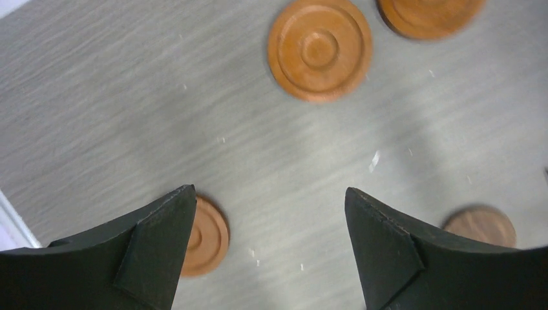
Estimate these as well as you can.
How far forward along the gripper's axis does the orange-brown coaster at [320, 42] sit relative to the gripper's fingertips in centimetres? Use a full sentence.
The orange-brown coaster at [320, 42] lies ahead of the gripper tips, along the gripper axis, by 19.7 centimetres.

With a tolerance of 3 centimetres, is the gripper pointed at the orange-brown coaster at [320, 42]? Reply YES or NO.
NO

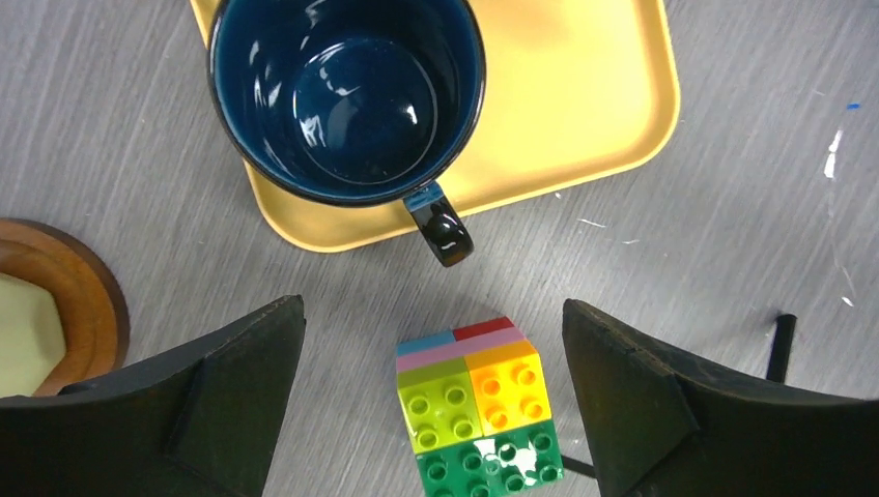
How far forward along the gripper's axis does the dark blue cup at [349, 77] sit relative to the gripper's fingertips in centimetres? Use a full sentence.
The dark blue cup at [349, 77] lies ahead of the gripper tips, along the gripper axis, by 11.7 centimetres.

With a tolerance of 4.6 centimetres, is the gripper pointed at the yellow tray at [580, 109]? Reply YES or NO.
NO

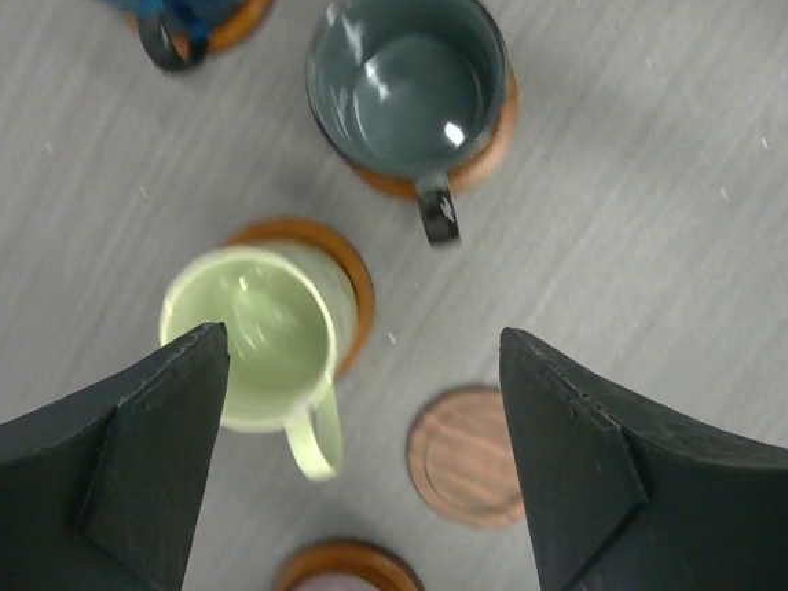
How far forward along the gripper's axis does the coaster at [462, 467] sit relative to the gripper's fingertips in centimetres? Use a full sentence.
The coaster at [462, 467] lies ahead of the gripper tips, along the gripper axis, by 5.8 centimetres.

